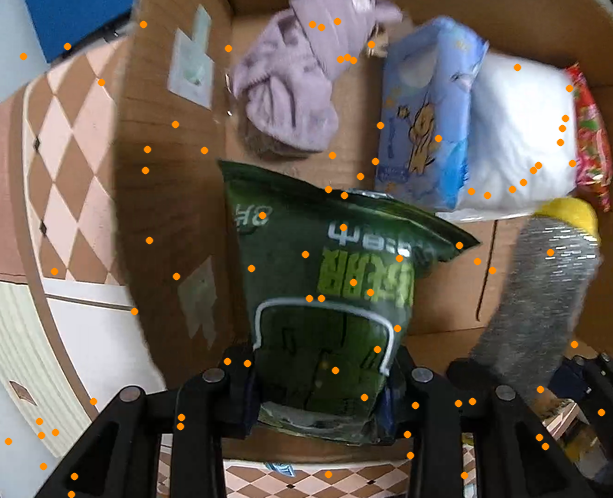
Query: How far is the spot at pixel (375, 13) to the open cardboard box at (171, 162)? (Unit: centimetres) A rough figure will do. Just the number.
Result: 13
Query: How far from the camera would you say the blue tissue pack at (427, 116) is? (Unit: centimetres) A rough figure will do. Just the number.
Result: 11
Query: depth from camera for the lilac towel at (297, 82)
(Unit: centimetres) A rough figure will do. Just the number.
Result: 11
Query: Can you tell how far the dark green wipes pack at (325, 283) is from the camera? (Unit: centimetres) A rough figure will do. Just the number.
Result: 6
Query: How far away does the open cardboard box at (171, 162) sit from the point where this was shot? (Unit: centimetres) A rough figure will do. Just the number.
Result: 11
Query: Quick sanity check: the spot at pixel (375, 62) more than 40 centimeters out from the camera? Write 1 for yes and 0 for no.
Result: 0
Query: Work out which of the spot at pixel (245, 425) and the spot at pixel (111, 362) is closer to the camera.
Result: spot at pixel (245, 425)
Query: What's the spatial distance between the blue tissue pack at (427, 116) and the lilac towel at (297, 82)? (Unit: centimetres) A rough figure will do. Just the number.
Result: 6
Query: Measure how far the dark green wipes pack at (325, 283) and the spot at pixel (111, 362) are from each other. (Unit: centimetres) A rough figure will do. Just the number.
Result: 29
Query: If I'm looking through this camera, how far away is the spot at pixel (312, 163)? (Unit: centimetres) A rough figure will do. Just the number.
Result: 17
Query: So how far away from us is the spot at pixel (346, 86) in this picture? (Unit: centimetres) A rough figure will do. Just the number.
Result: 15
